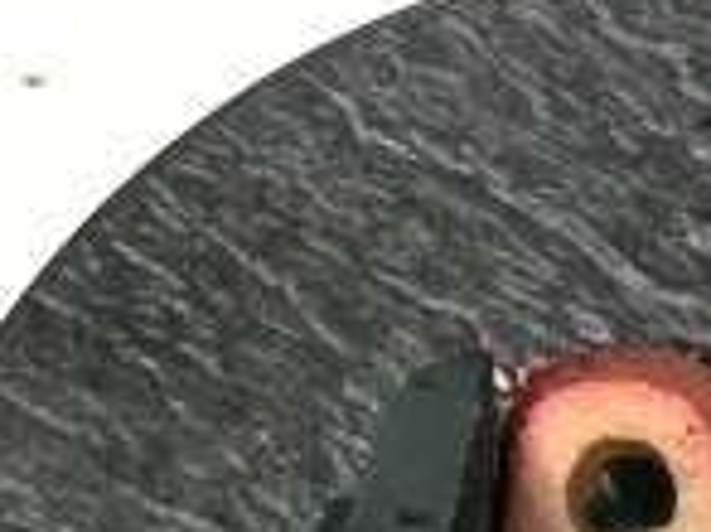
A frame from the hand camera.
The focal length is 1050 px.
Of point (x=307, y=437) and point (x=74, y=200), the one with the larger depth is point (x=74, y=200).
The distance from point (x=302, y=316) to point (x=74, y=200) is six centimetres.
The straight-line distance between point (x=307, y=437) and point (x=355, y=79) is five centimetres.
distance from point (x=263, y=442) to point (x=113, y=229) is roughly four centimetres
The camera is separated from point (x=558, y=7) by thirteen centimetres.
